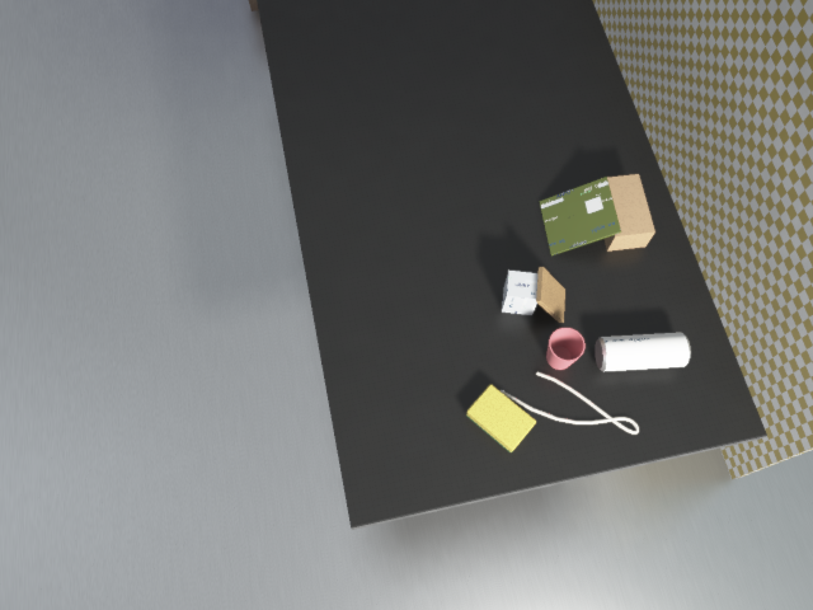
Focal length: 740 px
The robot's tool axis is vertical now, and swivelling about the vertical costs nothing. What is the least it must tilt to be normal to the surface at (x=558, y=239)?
30°
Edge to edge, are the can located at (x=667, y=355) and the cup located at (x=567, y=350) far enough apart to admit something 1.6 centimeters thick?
Yes
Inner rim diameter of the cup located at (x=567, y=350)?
5.0 centimeters
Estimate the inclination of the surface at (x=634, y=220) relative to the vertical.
90°
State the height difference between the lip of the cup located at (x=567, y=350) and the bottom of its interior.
6.1 centimeters
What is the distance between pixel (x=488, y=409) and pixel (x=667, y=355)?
28.4 centimeters
